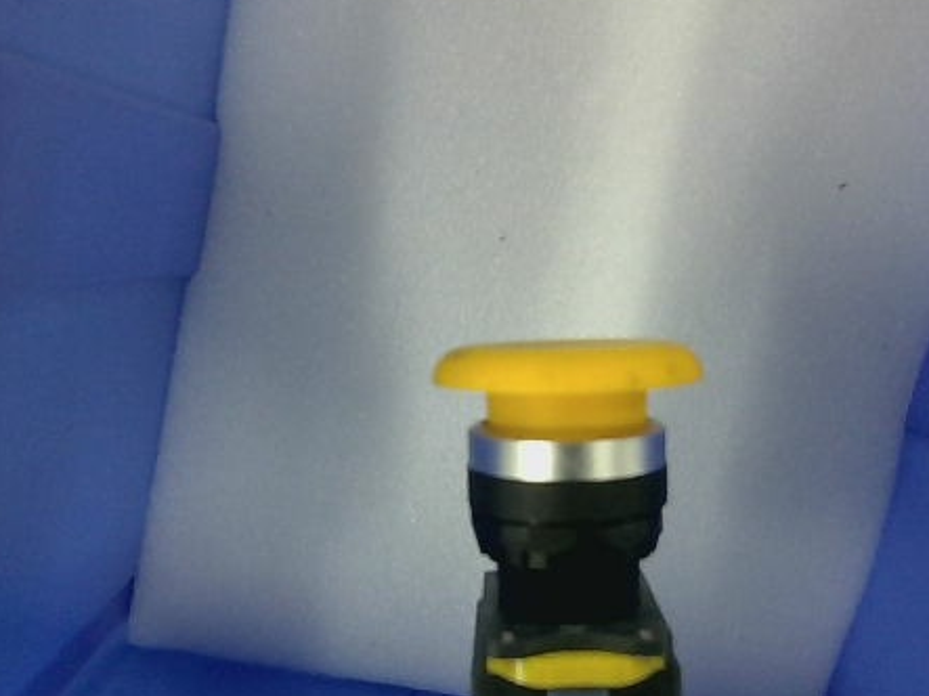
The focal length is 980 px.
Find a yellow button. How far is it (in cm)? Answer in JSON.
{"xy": [569, 390], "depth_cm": 12.9}
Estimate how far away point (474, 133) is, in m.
0.215
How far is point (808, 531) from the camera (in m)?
0.238
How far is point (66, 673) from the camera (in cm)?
19.5
